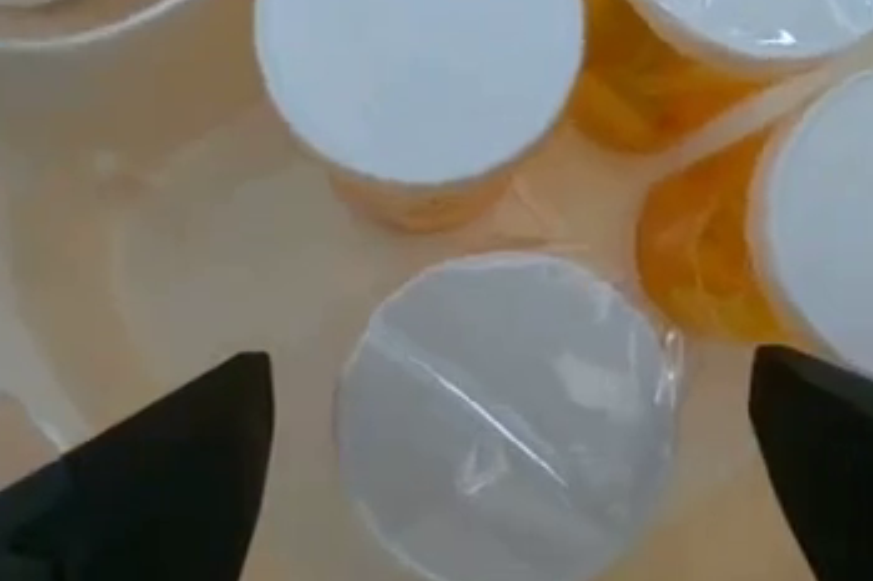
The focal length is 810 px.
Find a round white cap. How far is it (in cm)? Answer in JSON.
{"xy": [507, 390], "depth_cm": 10.7}
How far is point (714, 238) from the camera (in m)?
0.129
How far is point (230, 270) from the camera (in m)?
0.172
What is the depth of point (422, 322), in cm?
10.8
